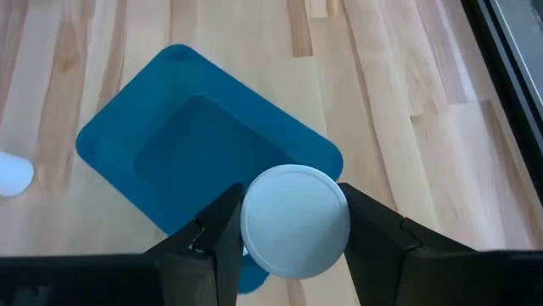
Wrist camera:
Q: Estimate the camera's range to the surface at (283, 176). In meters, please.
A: ~0.089 meters
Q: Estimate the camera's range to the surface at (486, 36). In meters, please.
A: ~0.300 meters
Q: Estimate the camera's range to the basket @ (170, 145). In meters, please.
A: ~0.284 meters
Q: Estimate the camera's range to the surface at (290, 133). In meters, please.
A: ~0.231 meters
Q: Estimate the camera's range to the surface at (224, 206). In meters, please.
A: ~0.082 meters
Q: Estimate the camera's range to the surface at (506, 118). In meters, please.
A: ~0.280 meters
